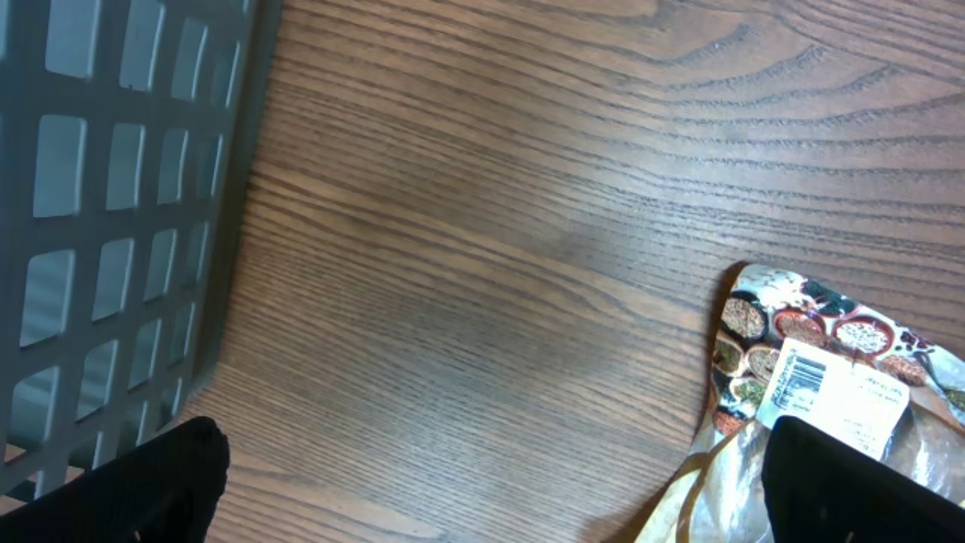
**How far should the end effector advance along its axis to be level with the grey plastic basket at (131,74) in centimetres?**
8.5 cm.

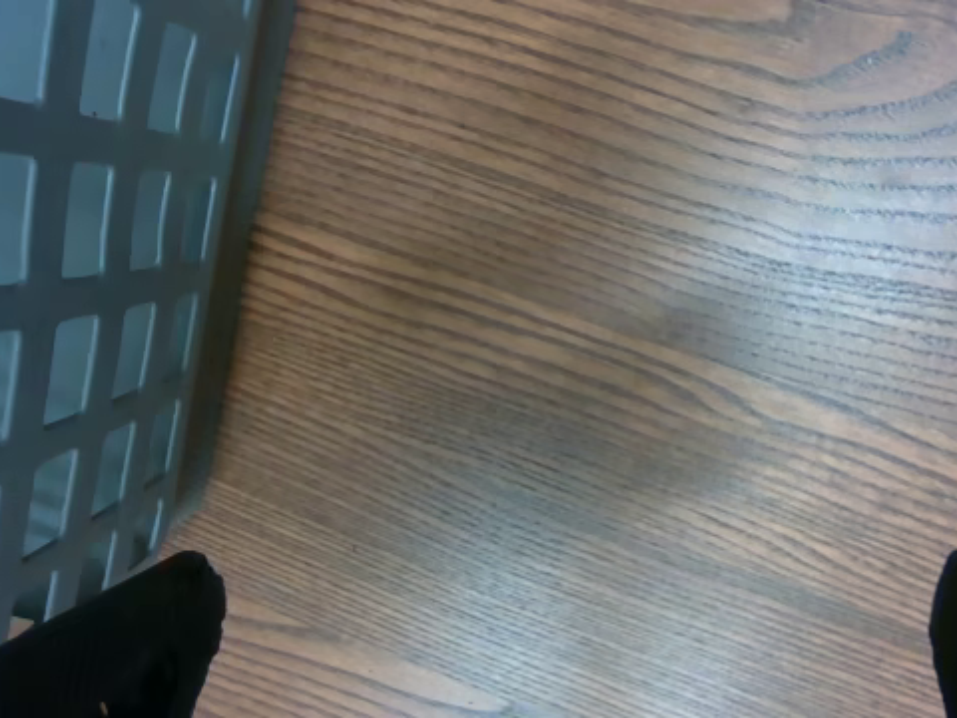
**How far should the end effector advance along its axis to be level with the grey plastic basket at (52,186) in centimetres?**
6.4 cm.

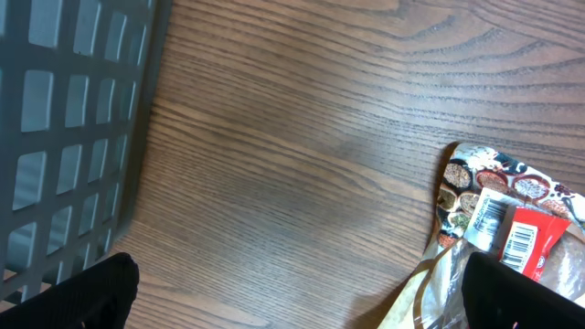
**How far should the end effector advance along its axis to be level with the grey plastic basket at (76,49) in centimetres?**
8.4 cm.

